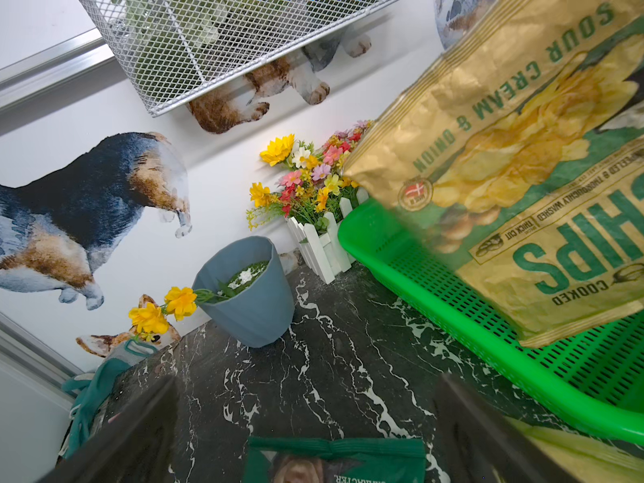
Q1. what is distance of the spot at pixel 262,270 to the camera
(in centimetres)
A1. 45.4 cm

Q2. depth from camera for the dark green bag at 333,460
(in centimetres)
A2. 27.2 cm

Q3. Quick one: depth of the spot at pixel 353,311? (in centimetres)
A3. 42.4 cm

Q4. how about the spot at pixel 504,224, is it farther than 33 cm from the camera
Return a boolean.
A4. False

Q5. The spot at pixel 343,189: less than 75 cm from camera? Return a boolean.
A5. True

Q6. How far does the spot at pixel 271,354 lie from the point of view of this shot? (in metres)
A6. 0.417 m

